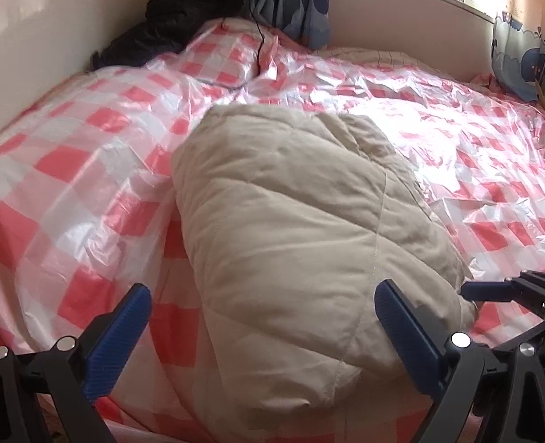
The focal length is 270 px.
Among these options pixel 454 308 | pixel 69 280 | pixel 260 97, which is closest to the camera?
pixel 454 308

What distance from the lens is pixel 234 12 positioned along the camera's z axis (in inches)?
33.64

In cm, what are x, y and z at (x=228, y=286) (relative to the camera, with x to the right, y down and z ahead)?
(-2.5, 3.8, 15.6)

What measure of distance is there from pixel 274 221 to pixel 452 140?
60.8cm

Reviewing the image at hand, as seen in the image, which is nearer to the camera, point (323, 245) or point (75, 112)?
point (323, 245)

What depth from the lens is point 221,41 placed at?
2.354 ft

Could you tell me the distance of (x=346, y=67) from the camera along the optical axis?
815 mm

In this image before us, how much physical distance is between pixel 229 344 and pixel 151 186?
0.837ft

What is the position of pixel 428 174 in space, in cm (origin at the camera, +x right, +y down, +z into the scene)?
(28.4, -8.3, 43.6)

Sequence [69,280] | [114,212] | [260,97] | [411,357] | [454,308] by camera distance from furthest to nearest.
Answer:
1. [260,97]
2. [114,212]
3. [69,280]
4. [454,308]
5. [411,357]

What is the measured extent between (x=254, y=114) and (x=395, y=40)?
44.32 inches

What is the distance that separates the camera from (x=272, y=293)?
0.480 feet

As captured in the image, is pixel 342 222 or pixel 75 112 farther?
pixel 75 112

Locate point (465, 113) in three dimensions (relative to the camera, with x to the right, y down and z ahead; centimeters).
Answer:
(66.7, -35.8, 71.0)

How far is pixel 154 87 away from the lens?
45.2 centimetres

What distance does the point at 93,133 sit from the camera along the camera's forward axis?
0.942 ft

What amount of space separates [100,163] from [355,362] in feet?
1.059

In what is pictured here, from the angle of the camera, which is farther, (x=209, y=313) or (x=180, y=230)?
(x=180, y=230)

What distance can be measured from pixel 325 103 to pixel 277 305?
627 mm

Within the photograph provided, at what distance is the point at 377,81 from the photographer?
2.449ft

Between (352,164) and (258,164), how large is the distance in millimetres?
79

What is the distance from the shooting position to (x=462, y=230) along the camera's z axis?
0.321 meters

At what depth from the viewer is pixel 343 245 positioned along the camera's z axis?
0.557 ft
